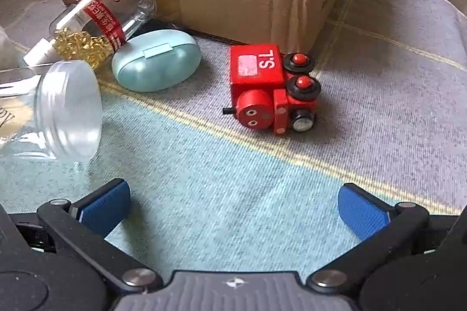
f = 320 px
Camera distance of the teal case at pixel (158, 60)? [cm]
19.2 centimetres
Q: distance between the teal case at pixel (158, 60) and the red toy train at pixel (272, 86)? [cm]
7.3 centimetres
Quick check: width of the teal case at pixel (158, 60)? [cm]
5.9 centimetres
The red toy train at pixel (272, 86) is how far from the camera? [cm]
17.1 centimetres
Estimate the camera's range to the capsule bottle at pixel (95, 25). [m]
0.183 metres
